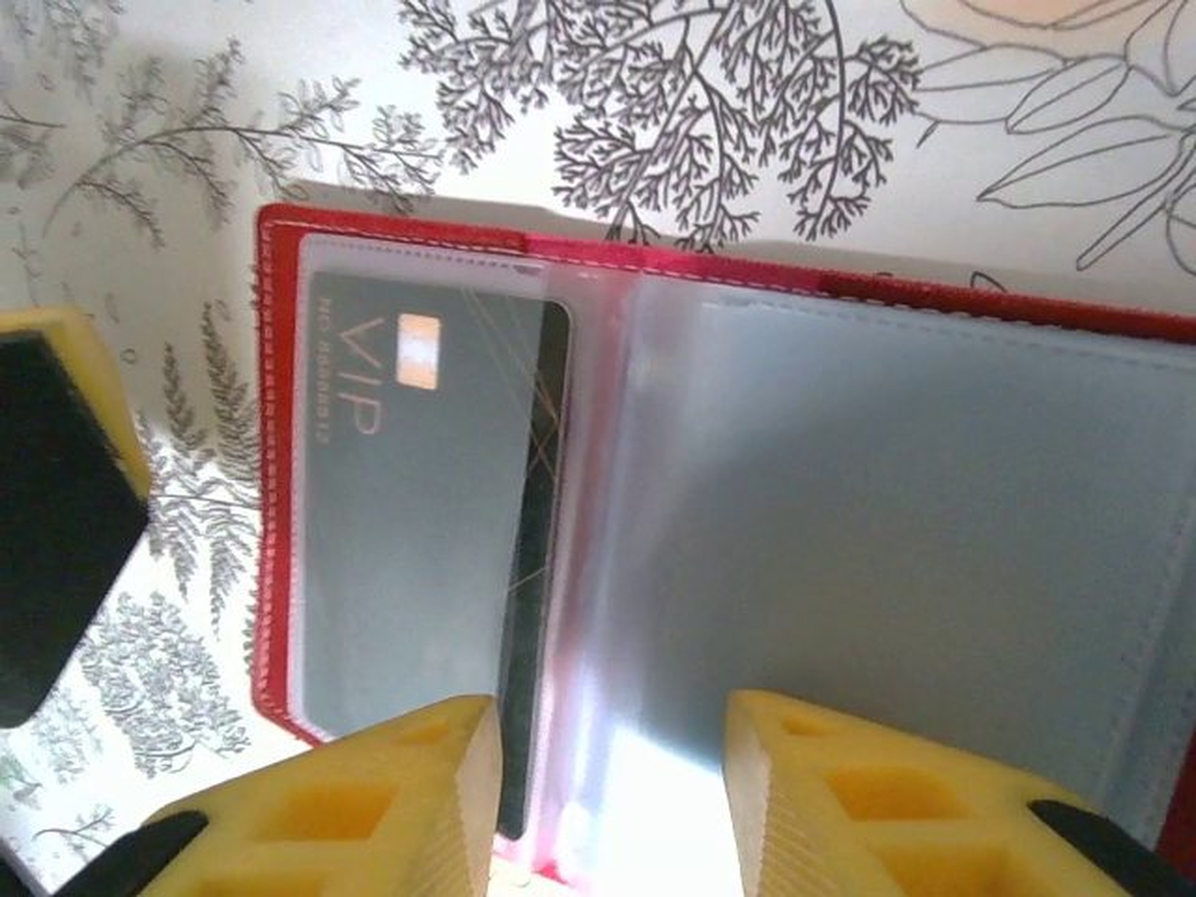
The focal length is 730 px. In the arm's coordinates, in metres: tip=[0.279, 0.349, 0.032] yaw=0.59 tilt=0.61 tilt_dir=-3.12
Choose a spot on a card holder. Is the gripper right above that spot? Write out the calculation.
Card holder: at (897, 505)
Going straight down, the gripper lands at: (664, 680)
Gap right in the image ≈ 0.032 m
Gap up in the image ≈ 0.029 m
Image right, in the arm's axes = (cos(yaw), sin(yaw)) = (cos(0.59), sin(0.59)) = (0.831, 0.556)
Image up, in the arm's axes = (-sin(yaw), cos(yaw)) = (-0.556, 0.831)
Move = gap right · image right + gap up · image up = 0.032 · (0.831, 0.556) + 0.029 · (-0.556, 0.831) = (0.010, 0.042) m
Target = tip + move = (0.279, 0.349) + (0.010, 0.042) = (0.289, 0.391) m
Length of the move = √(0.010² + 0.042²) = 0.043 m
Lined up (within 0.02 m)? 0.043 ≥ 0.02, so no
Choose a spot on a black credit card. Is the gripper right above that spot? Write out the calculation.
Black credit card: at (421, 524)
Going straight down, the gripper lands at: (664, 680)
Gap right in the image ≈ -0.045 m
Gap up in the image ≈ 0.019 m
Image right, in the arm's axes = (cos(yaw), sin(yaw)) = (cos(0.59), sin(0.59)) = (0.831, 0.556)
Image up, in the arm's axes = (-sin(yaw), cos(yaw)) = (-0.556, 0.831)
Move = gap right · image right + gap up · image up = -0.045 · (0.831, 0.556) + 0.019 · (-0.556, 0.831) = (-0.048, -0.009) m
Target = tip + move = (0.279, 0.349) + (-0.048, -0.009) = (0.231, 0.340) m
Length of the move = √((-0.048)² + (-0.009)²) = 0.049 m
Lined up (within 0.02 m)? 0.049 ≥ 0.02, so no
